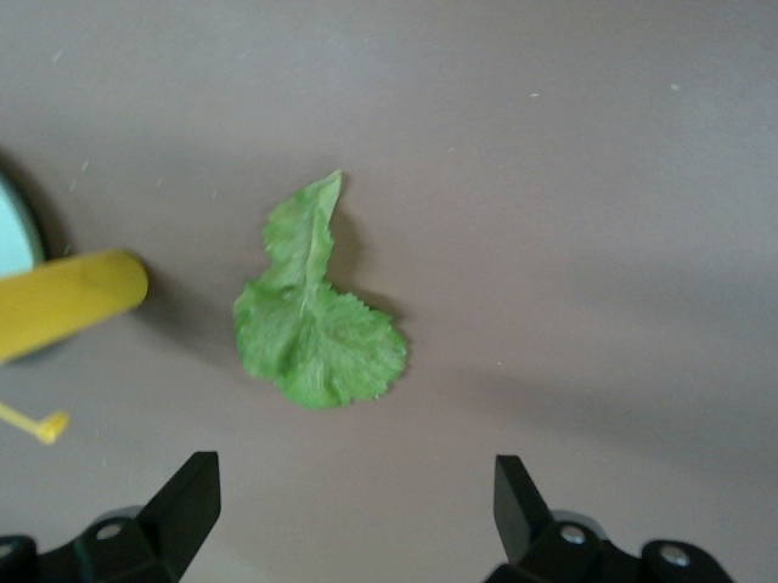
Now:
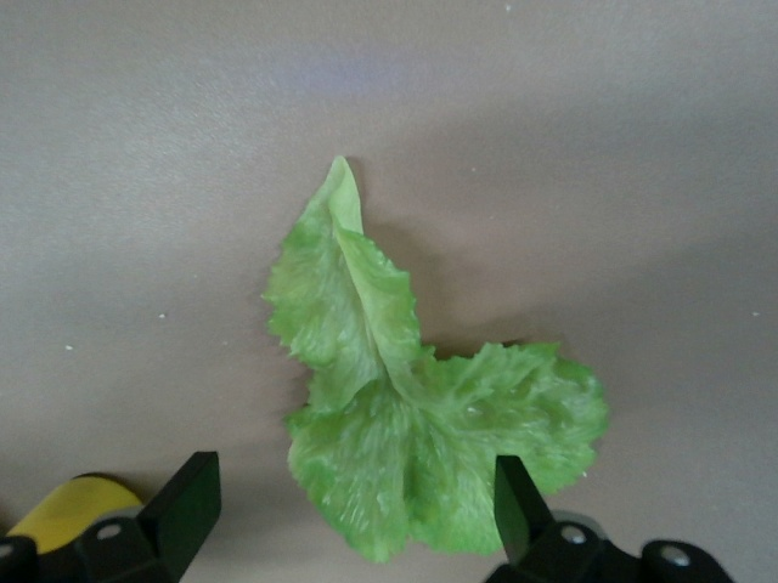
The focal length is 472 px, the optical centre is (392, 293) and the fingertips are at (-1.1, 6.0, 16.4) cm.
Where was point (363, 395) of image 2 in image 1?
[289, 289]
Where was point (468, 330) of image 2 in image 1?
[355, 288]
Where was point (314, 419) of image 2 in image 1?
[258, 287]
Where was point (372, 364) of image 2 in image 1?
[301, 276]
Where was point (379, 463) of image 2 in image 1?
[277, 327]
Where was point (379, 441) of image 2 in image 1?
[283, 316]
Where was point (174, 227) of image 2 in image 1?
[244, 154]
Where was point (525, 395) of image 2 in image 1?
[366, 336]
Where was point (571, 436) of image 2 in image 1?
[377, 370]
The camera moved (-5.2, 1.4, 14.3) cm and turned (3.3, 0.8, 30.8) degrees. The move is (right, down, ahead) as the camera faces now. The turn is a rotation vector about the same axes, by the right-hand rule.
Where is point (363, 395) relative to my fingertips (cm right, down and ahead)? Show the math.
Match in image 1: (289, 289)
Lens distortion: small
Corrected for the turn = (289, 289) rotated by (-3.3, -0.8, -30.8) degrees = (302, 370)
Parallax in x = 302 − 363 = -61 px
Pixels from centre = 302 − 392 = -90 px
Depth = (focal length × move right − pixels from centre × move ahead) / parallax = (472 × (-5.2) − (-90) × 14.3) / (-61) = (-2454.4 − (-1287)) / (-61) = -1167.4 / (-61) = 19.1 cm
Right of the camera = (x − centre x) × depth / focal length = (363 − 392) × 19.1 / 472 = -1.2 cm
Down from the camera = (y − centre y) × depth / focal length = (395 − 293) × 19.1 / 472 = 4.1 cm
From the fingertips = (right, down, depth) − fingertips = (-1.2, 4.1, 19.1) − (-1.1, 6.0, 16.4) = (-0.1, -1.9, 2.7) cm
Would closing now pinch that exact spot? no
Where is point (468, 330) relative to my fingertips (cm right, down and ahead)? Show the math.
Match in image 1: (355, 288)
Lens distortion: small
Corrected for the turn = (355, 288) rotated by (-3.3, -0.8, -30.8) degrees = (358, 335)
Parallax in x = 358 − 468 = -110 px
Pixels from centre = 358 − 392 = -34 px
Depth = (focal length × move right − pixels from centre × move ahead) / parallax = (472 × (-5.2) − (-34) × 14.3) / (-110) = (-2454.4 − (-486.2)) / (-110) = -1968.2 / (-110) = 17.9 cm
Right of the camera = (x − centre x) × depth / focal length = (468 − 392) × 17.9 / 472 = 2.9 cm
Down from the camera = (y − centre y) × depth / focal length = (330 − 293) × 17.9 / 472 = 1.4 cm
From the fingertips = (right, down, depth) − fingertips = (2.9, 1.4, 17.9) − (-1.1, 6.0, 16.4) = (4.0, -4.6, 1.5) cm
Would closing now pinch that exact spot? no
